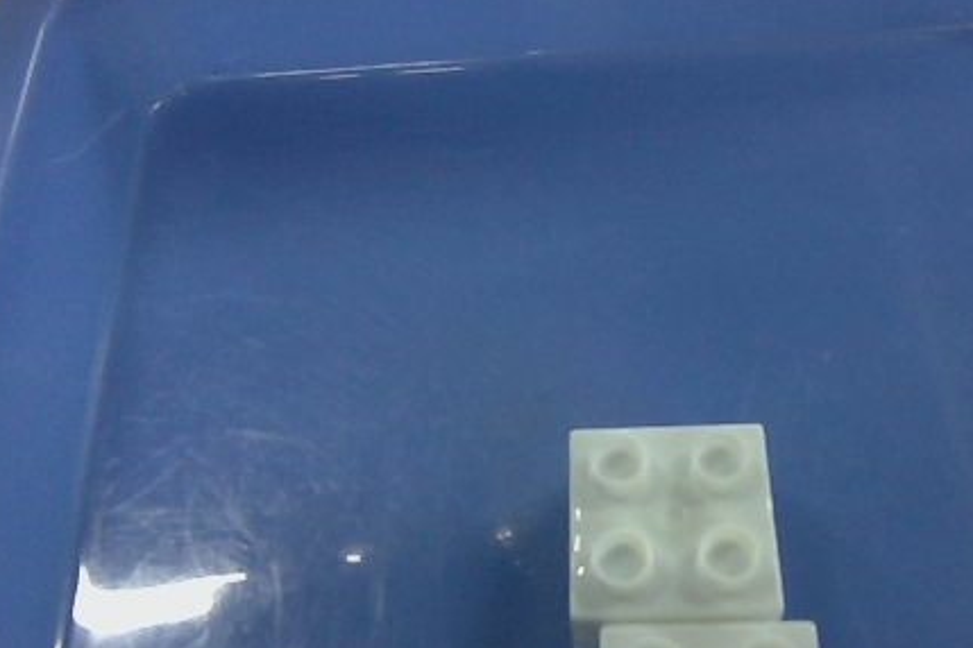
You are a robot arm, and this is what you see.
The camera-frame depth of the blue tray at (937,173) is 22.9 cm.
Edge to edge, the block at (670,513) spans 3.1 cm.
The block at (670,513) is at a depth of 16.2 cm.
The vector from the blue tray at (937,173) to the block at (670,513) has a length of 11.1 cm.
